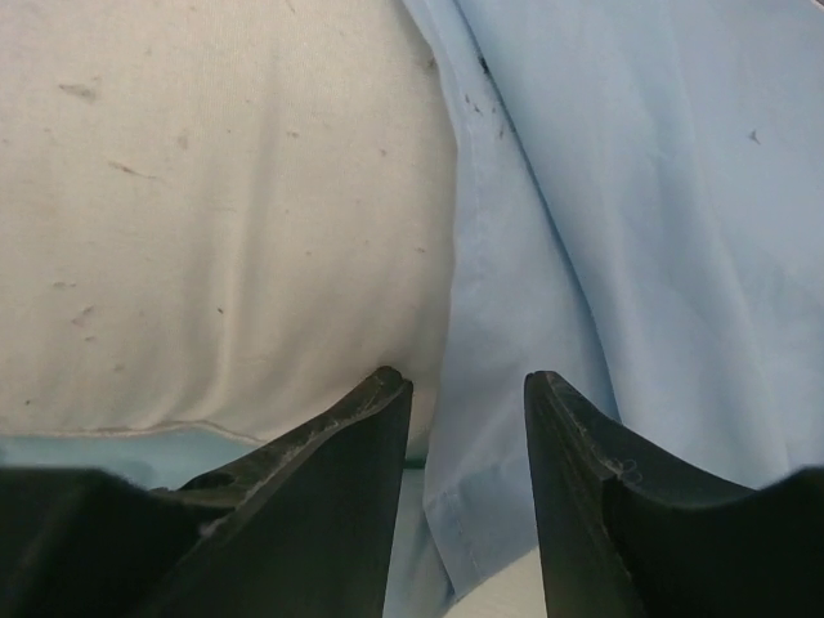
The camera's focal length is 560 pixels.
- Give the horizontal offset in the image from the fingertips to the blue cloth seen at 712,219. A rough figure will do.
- 74 millimeters right
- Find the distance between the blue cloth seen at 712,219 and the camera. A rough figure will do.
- 166 millimeters
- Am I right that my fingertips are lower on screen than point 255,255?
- yes
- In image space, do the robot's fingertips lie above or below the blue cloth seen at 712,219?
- below
